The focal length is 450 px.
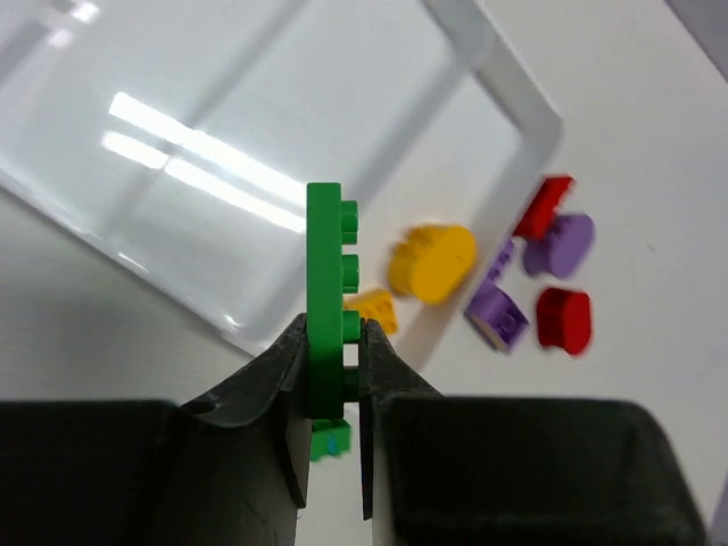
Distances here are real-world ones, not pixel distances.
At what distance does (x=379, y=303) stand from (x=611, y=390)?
1.139 ft

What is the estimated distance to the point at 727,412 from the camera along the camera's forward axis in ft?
2.095

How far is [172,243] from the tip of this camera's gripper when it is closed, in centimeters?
15.8

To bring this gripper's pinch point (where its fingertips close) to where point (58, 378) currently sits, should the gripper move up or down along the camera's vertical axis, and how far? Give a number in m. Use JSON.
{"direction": "down", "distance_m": 0.040}

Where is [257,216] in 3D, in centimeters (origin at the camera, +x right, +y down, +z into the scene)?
(-6.2, -3.8, 28.4)

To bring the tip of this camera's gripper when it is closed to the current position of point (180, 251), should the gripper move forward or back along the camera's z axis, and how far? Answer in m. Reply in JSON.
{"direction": "forward", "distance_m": 0.117}

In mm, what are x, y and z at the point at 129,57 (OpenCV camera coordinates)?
(-122, -119, 239)

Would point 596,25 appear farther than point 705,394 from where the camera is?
No

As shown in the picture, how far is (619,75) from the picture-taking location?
1.392 feet

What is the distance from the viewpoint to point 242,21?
26.2 cm

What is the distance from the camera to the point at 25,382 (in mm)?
243

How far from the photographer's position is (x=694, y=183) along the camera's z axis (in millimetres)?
512

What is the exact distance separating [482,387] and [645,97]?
0.337 metres

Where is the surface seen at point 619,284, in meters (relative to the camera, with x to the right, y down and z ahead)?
(0.283, 0.008, 0.474)

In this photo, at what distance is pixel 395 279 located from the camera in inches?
12.91

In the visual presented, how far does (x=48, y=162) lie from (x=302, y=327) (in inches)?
7.50

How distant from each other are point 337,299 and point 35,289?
205 millimetres

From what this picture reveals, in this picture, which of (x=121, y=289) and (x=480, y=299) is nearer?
(x=121, y=289)

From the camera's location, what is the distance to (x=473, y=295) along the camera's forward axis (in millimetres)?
371

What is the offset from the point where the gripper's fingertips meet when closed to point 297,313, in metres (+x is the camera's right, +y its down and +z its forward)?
(-0.034, 0.008, 0.157)

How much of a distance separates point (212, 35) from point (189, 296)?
15.3cm

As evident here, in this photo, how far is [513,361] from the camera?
0.417m

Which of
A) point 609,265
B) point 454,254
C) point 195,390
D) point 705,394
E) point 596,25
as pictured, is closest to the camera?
point 195,390

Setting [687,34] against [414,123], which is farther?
[687,34]

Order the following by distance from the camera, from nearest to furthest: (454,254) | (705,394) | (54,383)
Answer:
(54,383) < (454,254) < (705,394)

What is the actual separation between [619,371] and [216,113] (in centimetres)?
49.2

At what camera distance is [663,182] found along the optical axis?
483mm
